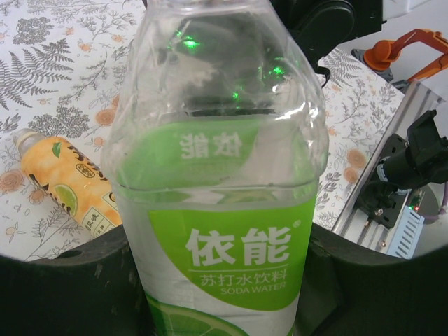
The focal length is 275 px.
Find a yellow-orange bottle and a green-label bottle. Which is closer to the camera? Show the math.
Yellow-orange bottle: pixel (67, 183), depth ≈ 29.9 cm
Green-label bottle: pixel (217, 231), depth ≈ 6.7 cm
Comparison: 6.7 < 29.9
Closer to the camera: green-label bottle
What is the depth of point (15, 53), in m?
0.421
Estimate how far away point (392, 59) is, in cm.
64.7
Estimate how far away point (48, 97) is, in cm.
40.2
